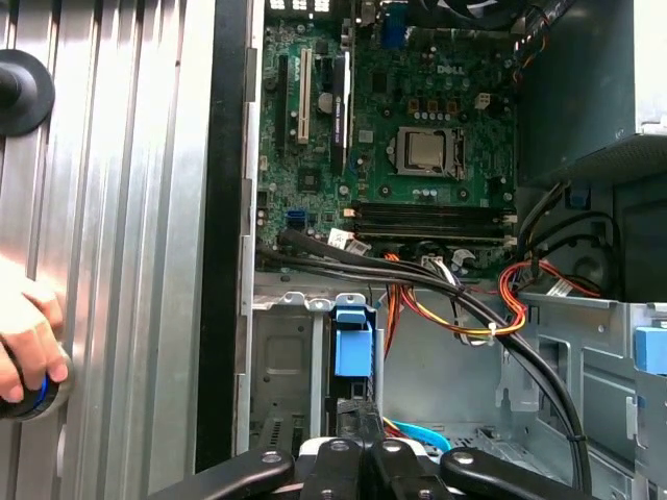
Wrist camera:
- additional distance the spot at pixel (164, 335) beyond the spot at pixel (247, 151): 15.5 centimetres
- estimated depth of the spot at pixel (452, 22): 34.1 centimetres
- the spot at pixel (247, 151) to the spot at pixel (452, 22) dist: 22.9 centimetres
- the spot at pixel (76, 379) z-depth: 38.1 centimetres
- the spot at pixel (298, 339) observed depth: 38.9 centimetres
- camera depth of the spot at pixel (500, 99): 39.5 centimetres
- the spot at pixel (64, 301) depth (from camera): 38.3 centimetres
